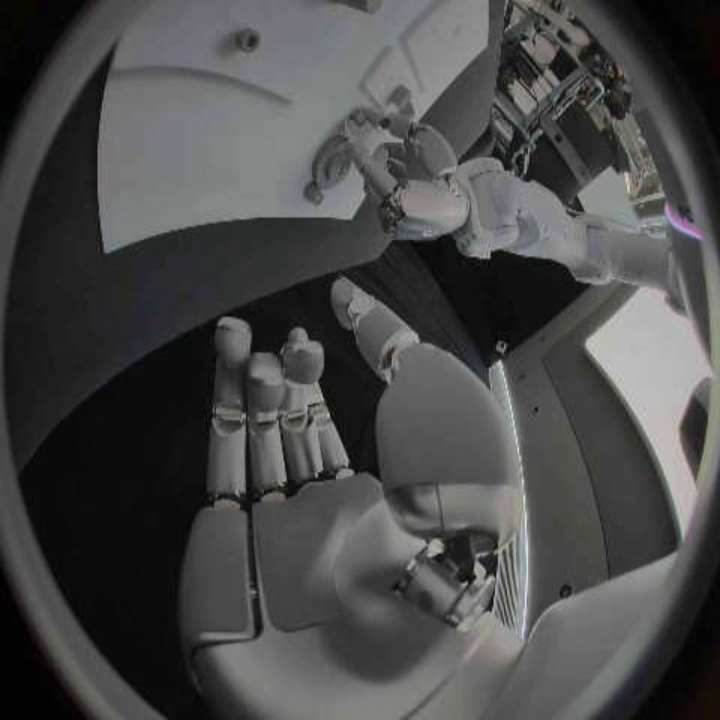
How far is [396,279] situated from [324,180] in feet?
6.860

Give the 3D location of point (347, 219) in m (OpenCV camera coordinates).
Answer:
(-0.015, -0.229, 0.377)

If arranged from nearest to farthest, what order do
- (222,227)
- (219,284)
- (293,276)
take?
1. (222,227)
2. (219,284)
3. (293,276)

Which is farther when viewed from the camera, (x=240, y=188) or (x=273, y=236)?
(x=273, y=236)

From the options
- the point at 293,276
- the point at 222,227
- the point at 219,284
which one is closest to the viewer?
the point at 222,227

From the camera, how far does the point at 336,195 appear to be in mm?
279

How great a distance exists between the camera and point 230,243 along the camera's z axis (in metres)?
0.202

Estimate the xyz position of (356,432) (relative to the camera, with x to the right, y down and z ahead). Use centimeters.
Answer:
(0.8, 23.6, 78.1)

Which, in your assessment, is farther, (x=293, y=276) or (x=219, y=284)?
(x=293, y=276)

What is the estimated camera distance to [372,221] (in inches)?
18.60

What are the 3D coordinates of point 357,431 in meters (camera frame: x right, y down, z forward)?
(0.014, 0.231, 0.783)

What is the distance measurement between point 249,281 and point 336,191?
0.578 ft

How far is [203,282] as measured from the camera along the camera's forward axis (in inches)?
8.10

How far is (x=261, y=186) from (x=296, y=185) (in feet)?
0.162

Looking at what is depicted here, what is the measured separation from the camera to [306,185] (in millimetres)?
218

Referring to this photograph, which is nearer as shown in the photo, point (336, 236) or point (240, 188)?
point (240, 188)

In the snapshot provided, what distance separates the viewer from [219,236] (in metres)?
0.181

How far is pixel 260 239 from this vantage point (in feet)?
0.784

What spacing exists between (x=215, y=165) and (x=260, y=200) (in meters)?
0.072

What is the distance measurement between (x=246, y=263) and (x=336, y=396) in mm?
596

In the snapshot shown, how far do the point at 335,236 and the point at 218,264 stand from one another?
0.256 metres

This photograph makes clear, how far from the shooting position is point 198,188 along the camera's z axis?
118 millimetres

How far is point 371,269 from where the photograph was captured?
1.831 metres
